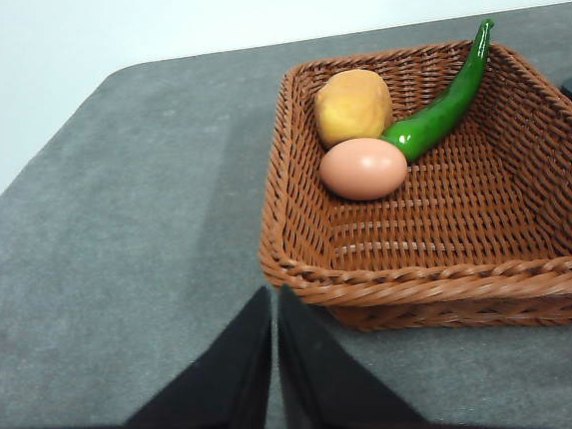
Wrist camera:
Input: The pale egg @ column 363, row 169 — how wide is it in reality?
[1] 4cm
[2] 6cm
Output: 2
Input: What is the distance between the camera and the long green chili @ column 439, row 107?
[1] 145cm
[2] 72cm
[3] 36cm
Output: 3
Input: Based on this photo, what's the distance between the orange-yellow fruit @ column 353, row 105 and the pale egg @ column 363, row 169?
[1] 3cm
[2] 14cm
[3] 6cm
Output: 3
